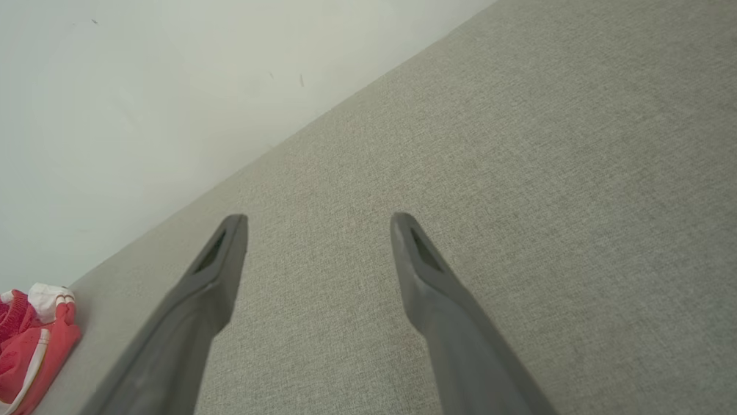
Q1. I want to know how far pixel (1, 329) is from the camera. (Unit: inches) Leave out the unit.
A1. 14.4

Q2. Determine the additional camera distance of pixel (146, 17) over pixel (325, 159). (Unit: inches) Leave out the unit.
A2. 4.4

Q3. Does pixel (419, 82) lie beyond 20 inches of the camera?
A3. No.

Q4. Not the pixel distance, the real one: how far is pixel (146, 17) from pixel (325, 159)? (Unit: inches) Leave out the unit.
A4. 14.0

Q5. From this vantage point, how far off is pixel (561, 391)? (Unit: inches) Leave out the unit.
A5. 6.2

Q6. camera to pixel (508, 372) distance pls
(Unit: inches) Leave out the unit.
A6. 2.6

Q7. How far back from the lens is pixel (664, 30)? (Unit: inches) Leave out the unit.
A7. 9.3

